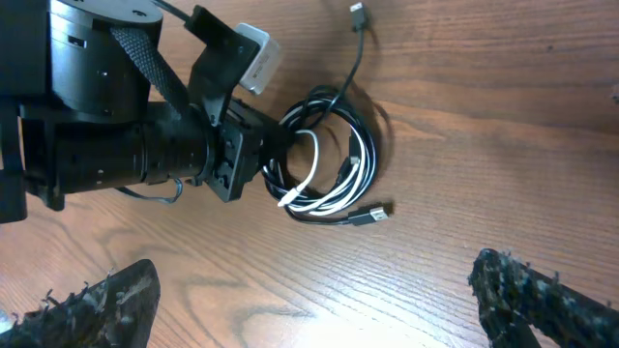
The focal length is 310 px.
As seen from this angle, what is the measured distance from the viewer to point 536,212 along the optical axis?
0.22 m

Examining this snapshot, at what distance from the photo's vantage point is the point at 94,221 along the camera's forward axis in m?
0.52

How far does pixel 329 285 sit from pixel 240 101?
0.19 m

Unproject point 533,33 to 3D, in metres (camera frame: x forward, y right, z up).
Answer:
(0.240, 0.175, 0.108)

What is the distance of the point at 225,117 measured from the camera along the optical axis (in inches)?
9.59

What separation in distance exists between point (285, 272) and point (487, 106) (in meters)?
0.23

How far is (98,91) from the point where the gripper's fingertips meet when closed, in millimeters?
151

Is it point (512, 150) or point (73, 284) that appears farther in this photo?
point (73, 284)

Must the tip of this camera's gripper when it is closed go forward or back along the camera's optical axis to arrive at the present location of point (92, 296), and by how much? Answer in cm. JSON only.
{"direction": "back", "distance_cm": 2.5}

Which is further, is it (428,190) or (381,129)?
(381,129)

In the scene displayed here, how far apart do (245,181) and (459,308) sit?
0.631ft

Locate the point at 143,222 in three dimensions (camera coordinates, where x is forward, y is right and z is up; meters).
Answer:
(0.448, -0.234, -0.072)

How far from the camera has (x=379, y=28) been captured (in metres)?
0.31

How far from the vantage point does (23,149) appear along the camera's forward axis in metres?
0.17

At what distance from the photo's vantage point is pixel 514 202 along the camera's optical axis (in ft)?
0.74

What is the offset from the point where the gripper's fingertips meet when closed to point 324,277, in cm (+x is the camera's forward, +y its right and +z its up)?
(19.8, 1.7, -6.3)

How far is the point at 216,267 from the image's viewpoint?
1.190 feet

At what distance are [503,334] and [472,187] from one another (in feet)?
0.60

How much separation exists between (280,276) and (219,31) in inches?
9.06

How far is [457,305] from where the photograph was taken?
23.3 cm

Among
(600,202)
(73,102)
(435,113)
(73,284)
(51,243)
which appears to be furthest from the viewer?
(51,243)

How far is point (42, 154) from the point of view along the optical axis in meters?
0.17

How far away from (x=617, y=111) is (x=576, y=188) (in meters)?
0.06

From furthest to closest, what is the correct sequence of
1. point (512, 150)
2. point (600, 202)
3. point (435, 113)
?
point (435, 113)
point (512, 150)
point (600, 202)

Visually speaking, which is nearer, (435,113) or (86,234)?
(435,113)

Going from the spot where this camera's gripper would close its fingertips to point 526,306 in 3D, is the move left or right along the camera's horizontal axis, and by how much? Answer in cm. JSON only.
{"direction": "right", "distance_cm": 5.1}

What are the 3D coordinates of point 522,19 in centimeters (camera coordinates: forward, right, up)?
(24.6, 17.1, 12.1)
